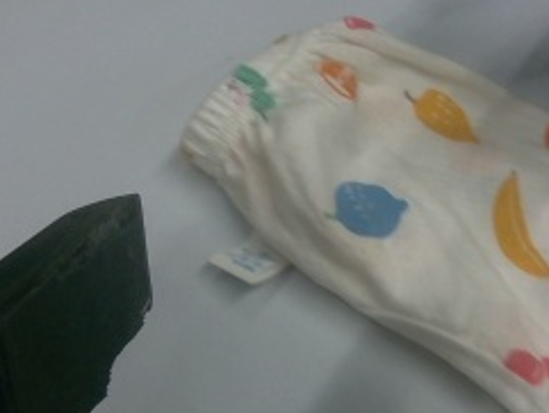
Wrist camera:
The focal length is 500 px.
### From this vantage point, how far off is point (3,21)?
26.6 centimetres

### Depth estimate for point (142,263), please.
8.6 centimetres

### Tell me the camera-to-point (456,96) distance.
22.1 centimetres

